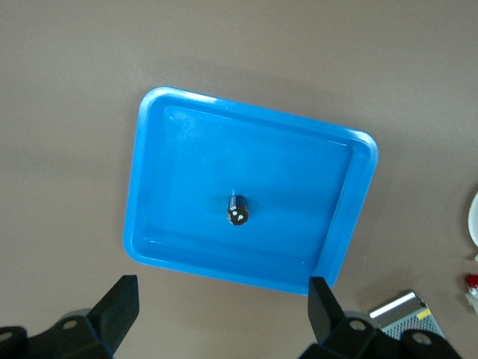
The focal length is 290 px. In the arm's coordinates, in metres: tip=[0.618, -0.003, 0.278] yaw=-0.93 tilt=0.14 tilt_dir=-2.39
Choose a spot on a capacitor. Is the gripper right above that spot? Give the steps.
Capacitor: pixel (238, 209)
Going straight down, the gripper lands at: (231, 182)
Gap right in the picture ≈ 0.009 m
Gap up in the picture ≈ -0.028 m
Picture right, in the arm's axes = (cos(yaw), sin(yaw)) = (cos(-0.93), sin(-0.93)) = (0.598, -0.802)
Picture up, in the arm's axes = (-sin(yaw), cos(yaw)) = (0.802, 0.598)
Move = gap right × picture right + gap up × picture up = 0.009 × (0.598, -0.802) + (-0.028) × (0.802, 0.598) = (-0.017, -0.024) m
Target = tip + move = (0.618, -0.003) + (-0.017, -0.024) = (0.601, -0.027) m
Length of the move = √((-0.017)² + (-0.024)²) = 0.029 m
Lined up (within 0.02 m)? 0.029 ≥ 0.02, so no
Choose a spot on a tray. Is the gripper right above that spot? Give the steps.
Tray: pixel (172, 120)
Going straight down, the gripper lands at: (231, 182)
Gap right in the picture ≈ -0.081 m
Gap up in the picture ≈ 0.094 m
Picture right, in the arm's axes = (cos(yaw), sin(yaw)) = (cos(-0.93), sin(-0.93)) = (0.598, -0.802)
Picture up, in the arm's axes = (-sin(yaw), cos(yaw)) = (0.802, 0.598)
Move = gap right × picture right + gap up × picture up = -0.081 × (0.598, -0.802) + 0.094 × (0.802, 0.598) = (0.027, 0.121) m
Target = tip + move = (0.618, -0.003) + (0.027, 0.121) = (0.645, 0.118) m
Length of the move = √(0.027² + 0.121²) = 0.124 m
Lined up (within 0.02 m)? 0.124 ≥ 0.02, so no
